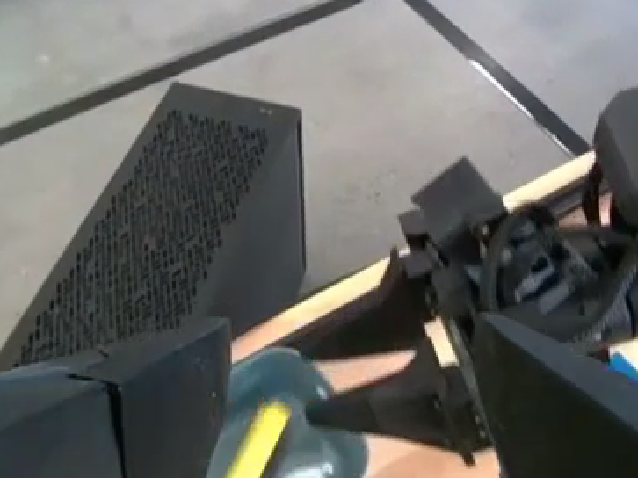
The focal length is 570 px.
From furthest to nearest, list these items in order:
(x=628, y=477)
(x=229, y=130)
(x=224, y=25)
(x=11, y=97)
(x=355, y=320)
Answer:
(x=224, y=25) → (x=11, y=97) → (x=229, y=130) → (x=355, y=320) → (x=628, y=477)

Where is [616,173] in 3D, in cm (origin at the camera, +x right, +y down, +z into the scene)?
(11.3, -2.5, 22.0)

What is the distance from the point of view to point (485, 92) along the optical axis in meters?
1.859

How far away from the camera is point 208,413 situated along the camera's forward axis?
9.0 cm

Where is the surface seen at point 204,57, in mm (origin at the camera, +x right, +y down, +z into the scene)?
(-397, -630, 1962)

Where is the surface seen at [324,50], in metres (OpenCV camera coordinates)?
(0.016, -0.653, 1.975)

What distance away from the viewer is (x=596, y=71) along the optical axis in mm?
1914

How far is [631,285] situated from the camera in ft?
0.842

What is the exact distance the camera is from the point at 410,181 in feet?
5.394

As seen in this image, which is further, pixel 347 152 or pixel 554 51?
pixel 554 51

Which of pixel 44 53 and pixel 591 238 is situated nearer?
pixel 591 238

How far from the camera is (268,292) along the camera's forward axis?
1066mm

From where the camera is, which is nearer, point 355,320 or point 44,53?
point 355,320

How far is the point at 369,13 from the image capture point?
6.855 ft

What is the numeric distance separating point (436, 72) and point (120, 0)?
1228 millimetres

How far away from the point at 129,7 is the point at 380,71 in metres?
0.992

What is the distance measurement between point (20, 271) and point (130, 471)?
63.92 inches

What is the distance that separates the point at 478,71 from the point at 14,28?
167.4 cm

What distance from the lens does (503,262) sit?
0.246 meters

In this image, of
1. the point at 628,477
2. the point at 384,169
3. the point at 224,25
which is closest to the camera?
the point at 628,477

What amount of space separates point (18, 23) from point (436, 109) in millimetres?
1564

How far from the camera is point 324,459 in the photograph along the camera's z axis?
0.401 m

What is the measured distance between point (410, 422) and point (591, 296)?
100 mm
